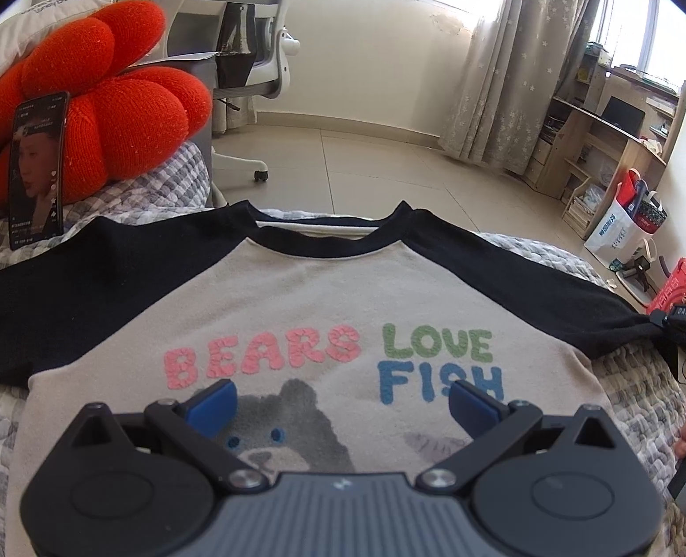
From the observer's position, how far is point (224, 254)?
0.234 metres

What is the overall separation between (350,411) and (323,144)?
178.3cm

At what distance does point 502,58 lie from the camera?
150.1 centimetres

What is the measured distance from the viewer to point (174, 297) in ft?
0.641

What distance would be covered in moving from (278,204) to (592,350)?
1.074 m

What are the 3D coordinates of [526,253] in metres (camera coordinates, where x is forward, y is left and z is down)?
(0.333, -0.207, -0.032)

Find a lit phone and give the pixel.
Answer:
(37, 166)

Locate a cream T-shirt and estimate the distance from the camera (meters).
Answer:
(310, 297), 0.217 meters

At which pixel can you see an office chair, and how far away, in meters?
(253, 73), 0.800 meters

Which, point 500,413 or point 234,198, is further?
point 234,198

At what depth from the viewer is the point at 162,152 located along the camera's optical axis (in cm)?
33.0

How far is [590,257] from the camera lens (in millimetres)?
1398

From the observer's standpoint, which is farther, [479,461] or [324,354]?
[324,354]

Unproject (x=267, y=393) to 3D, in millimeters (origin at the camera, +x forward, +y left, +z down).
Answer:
(159, 39, 58)

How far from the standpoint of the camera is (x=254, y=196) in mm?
1163

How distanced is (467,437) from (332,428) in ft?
0.237

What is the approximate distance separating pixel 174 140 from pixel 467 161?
2.019 meters

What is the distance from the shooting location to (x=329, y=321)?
0.203 metres

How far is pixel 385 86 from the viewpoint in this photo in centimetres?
186.0

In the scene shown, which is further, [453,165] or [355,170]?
[453,165]

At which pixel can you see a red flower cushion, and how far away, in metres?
[112,95], 0.271 metres
